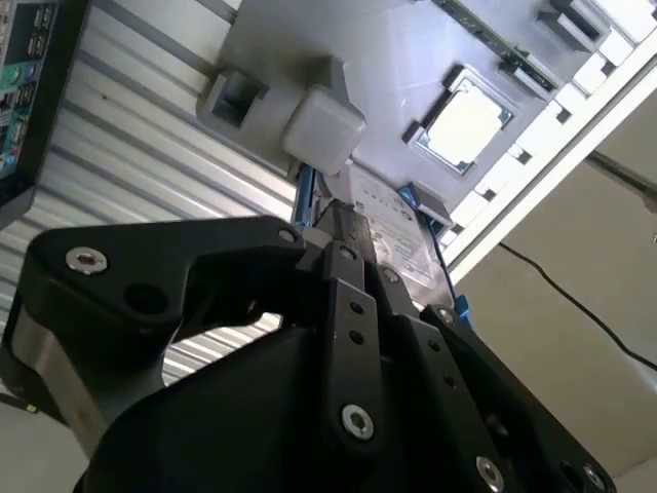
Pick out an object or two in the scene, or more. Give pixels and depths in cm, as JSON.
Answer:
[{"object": "disk", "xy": [395, 241], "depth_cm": 25.4}]

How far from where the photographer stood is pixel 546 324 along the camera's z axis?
1.555 meters

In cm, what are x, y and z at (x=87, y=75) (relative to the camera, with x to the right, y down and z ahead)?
(-17.8, -12.6, 30.0)

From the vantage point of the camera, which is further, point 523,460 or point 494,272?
point 494,272

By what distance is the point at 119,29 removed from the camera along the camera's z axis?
284 millimetres

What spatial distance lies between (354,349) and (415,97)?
25.6 centimetres

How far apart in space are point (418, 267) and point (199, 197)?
203 mm

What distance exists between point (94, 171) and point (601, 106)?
406 mm

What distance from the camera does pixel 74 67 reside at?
0.297 m

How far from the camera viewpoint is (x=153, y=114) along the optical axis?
1.031 feet

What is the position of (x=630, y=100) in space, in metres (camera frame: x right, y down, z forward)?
(0.226, -0.107, 0.299)

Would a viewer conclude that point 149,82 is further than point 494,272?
No

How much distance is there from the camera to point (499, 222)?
1.177 feet

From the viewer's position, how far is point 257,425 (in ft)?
0.215

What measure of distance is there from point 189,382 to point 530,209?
0.349m

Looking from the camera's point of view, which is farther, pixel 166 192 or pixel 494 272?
pixel 494 272

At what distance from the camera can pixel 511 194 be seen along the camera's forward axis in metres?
0.347

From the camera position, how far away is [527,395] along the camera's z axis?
0.312 feet
